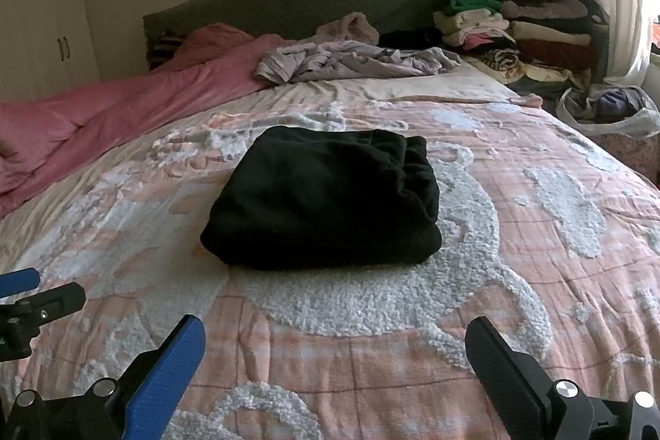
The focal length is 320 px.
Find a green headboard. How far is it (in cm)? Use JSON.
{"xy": [295, 0], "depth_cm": 168.0}
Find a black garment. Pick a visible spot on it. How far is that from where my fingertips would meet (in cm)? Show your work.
Where the fingertips would meet: pixel (337, 319), depth: about 12.9 cm
Black garment: pixel (327, 200), depth: about 25.6 cm
Forward = object depth - fingertip depth = 25.6 - 12.9 = 12.7 cm
Right of the fingertips: about -0.8 cm
Down from the fingertips: about -6.0 cm
Straight-line distance = sqrt(forward^2 + right^2 + down^2) = sqrt(12.7^2 + (-0.8)^2 + (-6.0)^2) = 14.1 cm
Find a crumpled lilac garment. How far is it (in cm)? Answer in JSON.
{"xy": [354, 60], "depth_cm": 98.8}
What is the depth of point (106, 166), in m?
0.664
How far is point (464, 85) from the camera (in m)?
0.838
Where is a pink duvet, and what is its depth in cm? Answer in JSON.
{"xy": [89, 121], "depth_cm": 78.9}
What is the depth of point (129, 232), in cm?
35.7
